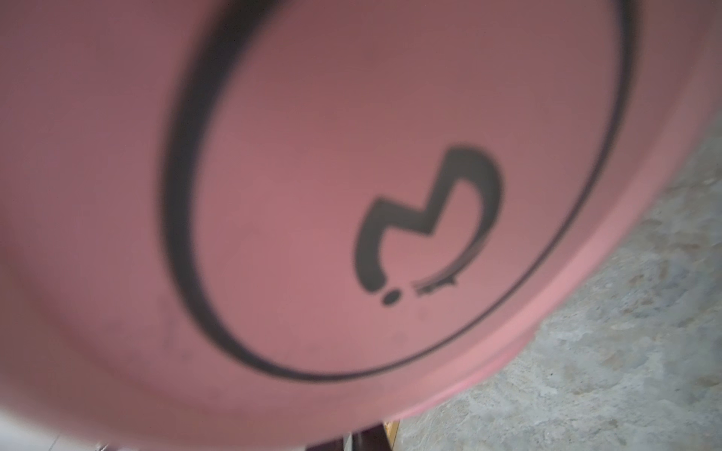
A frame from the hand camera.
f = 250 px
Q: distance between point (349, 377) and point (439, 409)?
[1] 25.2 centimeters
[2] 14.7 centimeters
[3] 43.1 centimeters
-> 3
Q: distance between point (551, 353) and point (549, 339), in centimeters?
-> 1.6 centimeters.
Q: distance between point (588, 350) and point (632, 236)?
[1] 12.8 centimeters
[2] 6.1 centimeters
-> 1
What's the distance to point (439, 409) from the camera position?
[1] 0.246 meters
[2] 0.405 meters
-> 2
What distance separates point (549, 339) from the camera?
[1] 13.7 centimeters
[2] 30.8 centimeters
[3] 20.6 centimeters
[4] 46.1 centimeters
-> 2
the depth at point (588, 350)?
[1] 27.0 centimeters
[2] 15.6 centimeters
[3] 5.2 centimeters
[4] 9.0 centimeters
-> 1
